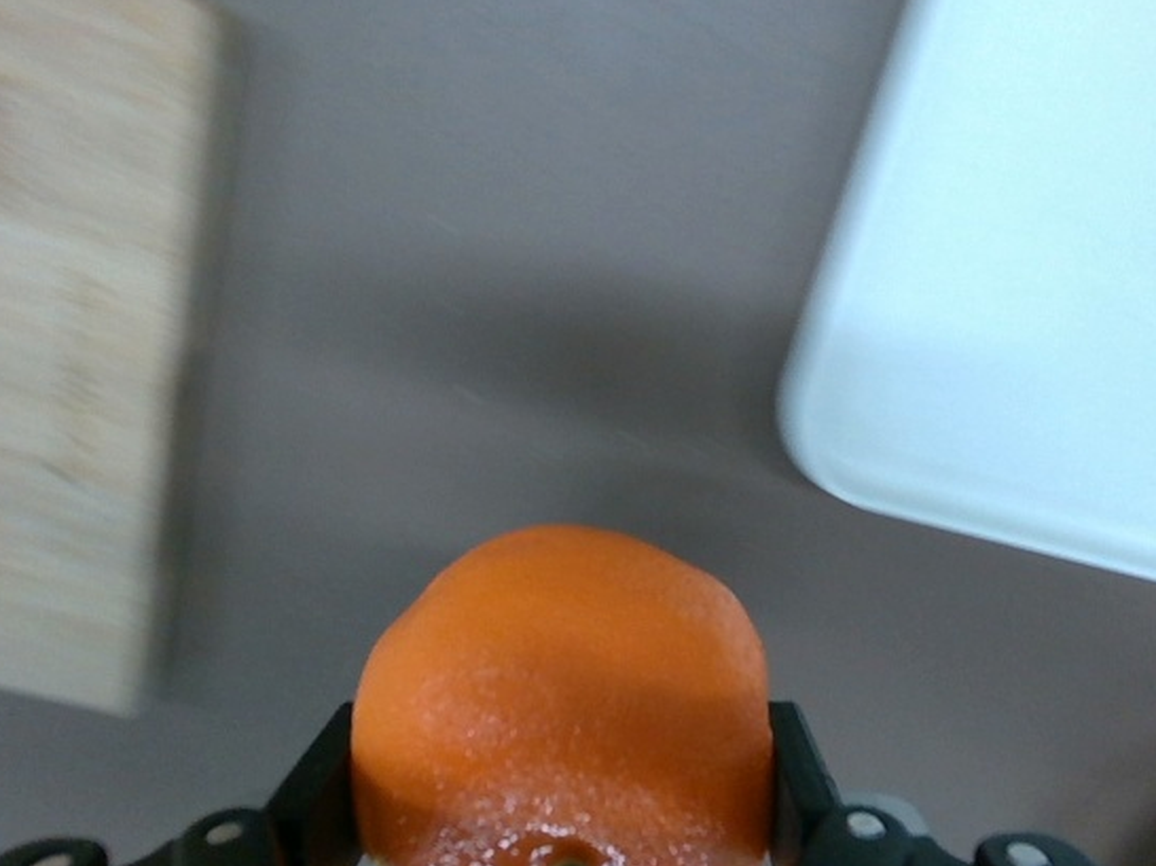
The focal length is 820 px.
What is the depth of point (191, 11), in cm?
22.0
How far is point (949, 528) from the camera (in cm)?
28.0
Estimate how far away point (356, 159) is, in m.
0.243
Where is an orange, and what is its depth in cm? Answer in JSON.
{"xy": [564, 744], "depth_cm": 12.6}
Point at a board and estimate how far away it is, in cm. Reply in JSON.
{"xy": [85, 81], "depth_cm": 22.5}
